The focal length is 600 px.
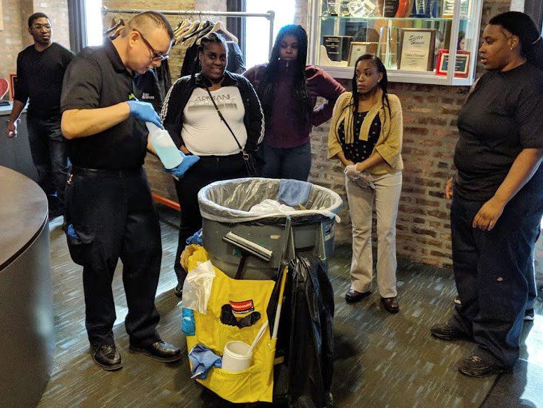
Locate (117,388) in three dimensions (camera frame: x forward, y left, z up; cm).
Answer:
(275, 71, -84)

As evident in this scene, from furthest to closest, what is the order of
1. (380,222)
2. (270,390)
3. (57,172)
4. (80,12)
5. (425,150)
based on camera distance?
(80,12) > (57,172) > (425,150) > (380,222) > (270,390)

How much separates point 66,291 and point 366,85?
7.24 ft

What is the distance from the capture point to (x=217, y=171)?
132 inches

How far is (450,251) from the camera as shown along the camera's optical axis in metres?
4.26

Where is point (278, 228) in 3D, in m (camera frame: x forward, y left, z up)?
(2.41, -0.03, -0.10)

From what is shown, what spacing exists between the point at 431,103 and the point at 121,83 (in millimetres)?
2283

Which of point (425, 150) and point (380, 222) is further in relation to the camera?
point (425, 150)

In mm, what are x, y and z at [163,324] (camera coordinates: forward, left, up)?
(3365, 604, -677)

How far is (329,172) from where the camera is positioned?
15.2ft

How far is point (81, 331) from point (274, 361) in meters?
1.31

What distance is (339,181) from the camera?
459 cm

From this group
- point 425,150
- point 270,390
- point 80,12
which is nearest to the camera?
point 270,390

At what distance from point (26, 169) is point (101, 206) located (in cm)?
343

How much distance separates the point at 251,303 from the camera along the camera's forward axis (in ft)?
7.96

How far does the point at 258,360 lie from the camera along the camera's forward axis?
2.44 meters

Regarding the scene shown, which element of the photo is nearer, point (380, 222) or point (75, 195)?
point (75, 195)

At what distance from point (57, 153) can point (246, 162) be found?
7.49 feet

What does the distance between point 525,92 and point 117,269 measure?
279cm

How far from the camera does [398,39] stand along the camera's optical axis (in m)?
4.07

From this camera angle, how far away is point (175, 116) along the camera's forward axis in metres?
3.35

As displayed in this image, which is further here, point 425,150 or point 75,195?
point 425,150

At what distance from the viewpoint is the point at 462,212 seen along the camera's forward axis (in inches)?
118
